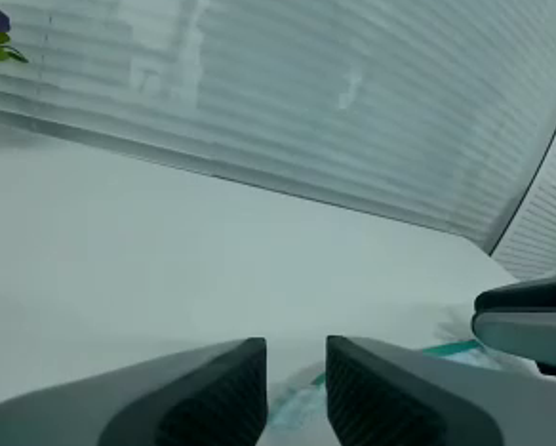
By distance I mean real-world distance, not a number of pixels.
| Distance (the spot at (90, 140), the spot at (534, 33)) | 75.4 centimeters |
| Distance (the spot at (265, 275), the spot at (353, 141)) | 26.9 centimeters |
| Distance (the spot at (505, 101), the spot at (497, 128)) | 5.3 centimeters |
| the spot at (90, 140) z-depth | 33.1 centimeters |
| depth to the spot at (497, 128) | 43.7 centimeters |
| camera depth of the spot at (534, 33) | 34.3 centimeters |
